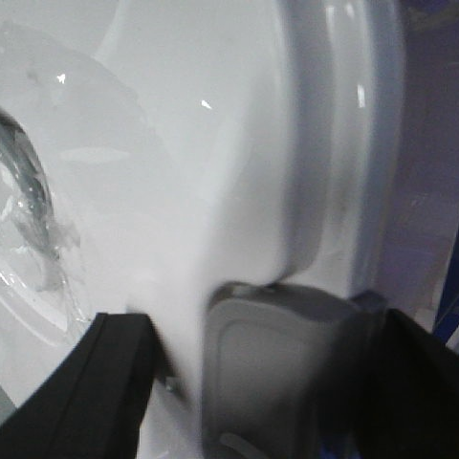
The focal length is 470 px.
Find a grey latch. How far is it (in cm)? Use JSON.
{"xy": [286, 348], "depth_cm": 7.8}
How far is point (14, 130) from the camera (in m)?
0.127
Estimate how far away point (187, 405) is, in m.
0.112
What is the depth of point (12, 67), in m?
0.117
